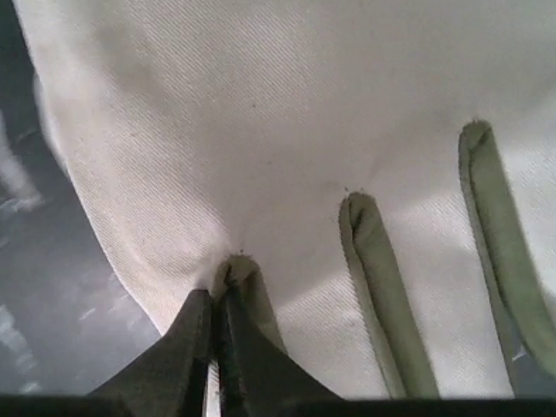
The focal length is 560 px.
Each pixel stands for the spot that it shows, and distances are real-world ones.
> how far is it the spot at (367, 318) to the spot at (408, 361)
2.1cm
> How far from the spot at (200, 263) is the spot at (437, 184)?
7.3cm
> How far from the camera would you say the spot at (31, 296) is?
25.6cm
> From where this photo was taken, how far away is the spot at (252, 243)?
16.3cm
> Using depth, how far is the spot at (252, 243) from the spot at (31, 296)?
14.8cm
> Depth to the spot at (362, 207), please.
16.7cm
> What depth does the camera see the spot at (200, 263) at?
16.3cm
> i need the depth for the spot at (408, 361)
17.7cm
